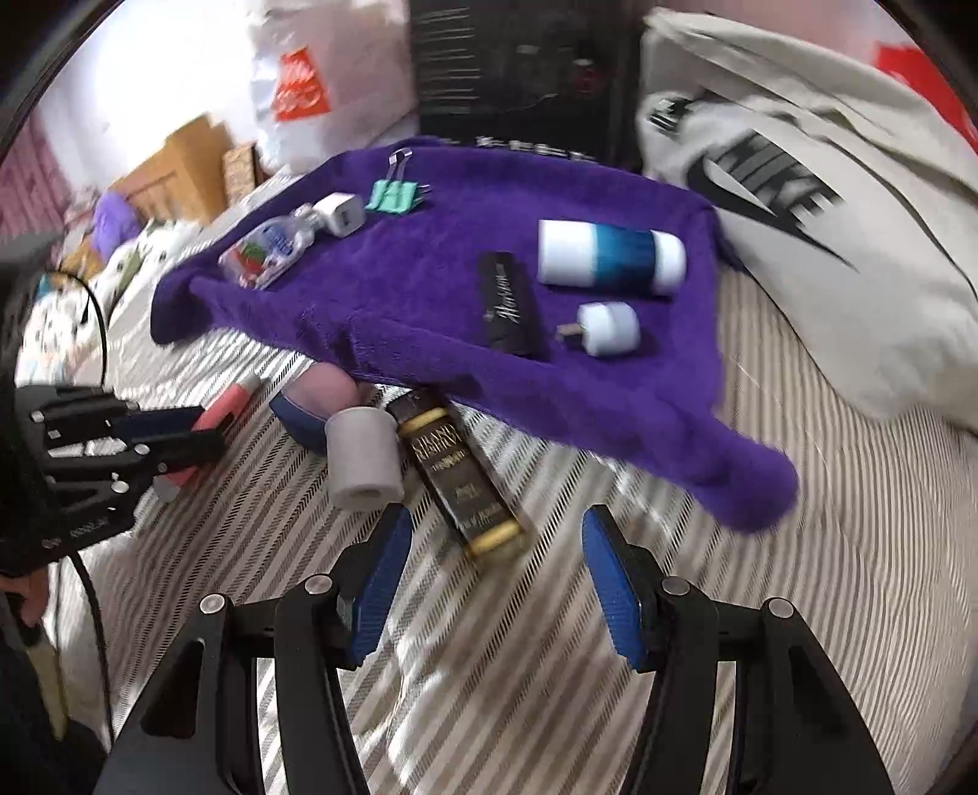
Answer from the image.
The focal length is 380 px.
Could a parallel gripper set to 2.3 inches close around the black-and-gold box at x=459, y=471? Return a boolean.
True
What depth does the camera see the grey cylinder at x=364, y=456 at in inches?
5.0 inches
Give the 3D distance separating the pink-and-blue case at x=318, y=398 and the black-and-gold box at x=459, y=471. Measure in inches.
2.7 inches
